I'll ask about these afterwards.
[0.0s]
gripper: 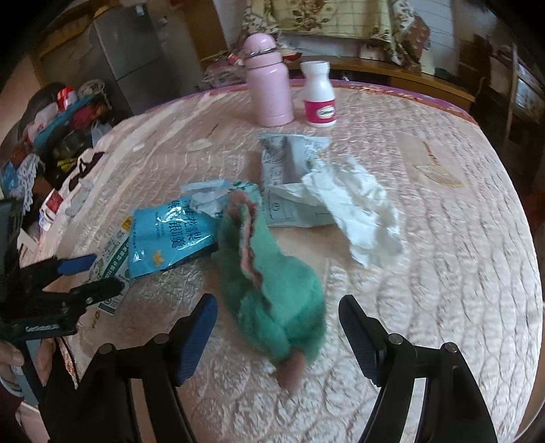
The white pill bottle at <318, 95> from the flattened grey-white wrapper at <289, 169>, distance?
~16.4 centimetres
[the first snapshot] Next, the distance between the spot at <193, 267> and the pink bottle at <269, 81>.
~27.7 centimetres
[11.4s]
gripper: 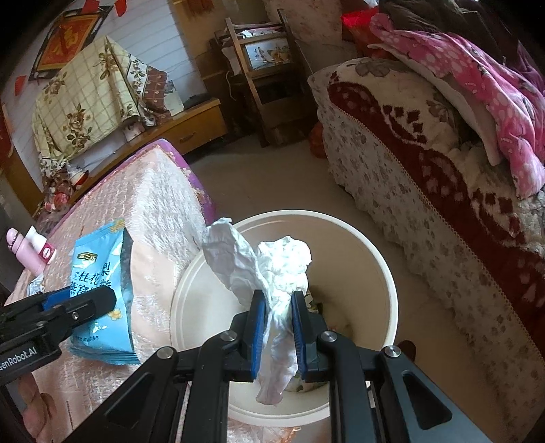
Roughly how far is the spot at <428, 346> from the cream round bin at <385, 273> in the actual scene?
~42.0 centimetres
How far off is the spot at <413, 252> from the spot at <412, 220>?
~10.8 centimetres
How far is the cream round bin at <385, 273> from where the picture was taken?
~19.7 centimetres
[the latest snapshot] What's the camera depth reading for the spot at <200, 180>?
~120.7 centimetres
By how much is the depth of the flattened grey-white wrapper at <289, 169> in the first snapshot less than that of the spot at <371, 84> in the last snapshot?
13.8 centimetres
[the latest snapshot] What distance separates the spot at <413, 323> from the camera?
~43.9 centimetres
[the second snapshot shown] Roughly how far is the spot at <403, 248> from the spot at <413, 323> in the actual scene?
~21.6 centimetres
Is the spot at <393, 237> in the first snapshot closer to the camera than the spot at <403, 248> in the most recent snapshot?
yep
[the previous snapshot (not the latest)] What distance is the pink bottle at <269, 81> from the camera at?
~24.6 centimetres
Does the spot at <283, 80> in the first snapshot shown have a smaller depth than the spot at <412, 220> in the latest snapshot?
yep
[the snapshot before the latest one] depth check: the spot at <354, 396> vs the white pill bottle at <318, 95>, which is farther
the white pill bottle at <318, 95>
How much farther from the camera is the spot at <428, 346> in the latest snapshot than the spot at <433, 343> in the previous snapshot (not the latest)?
27.9 centimetres
